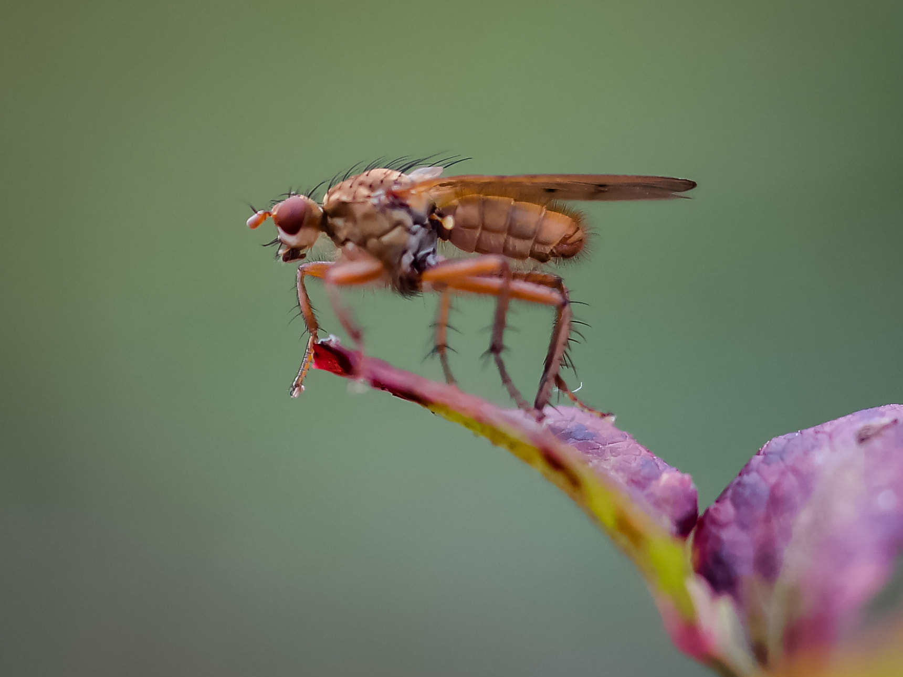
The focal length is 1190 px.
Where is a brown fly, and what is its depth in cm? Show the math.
Position in the image: (459, 218)
Edges: (250, 225), (691, 186)
Apparent span = sqrt((691 - 250)**2 + (225 - 186)**2) = 443 px
Actual span ~ 1.1 cm
Depth = focal length * actual span / apparent span = 1190 * 1.1 / 443 = 3.0 cm
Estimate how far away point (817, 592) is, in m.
0.02
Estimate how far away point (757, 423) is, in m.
0.04
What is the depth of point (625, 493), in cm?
1.9
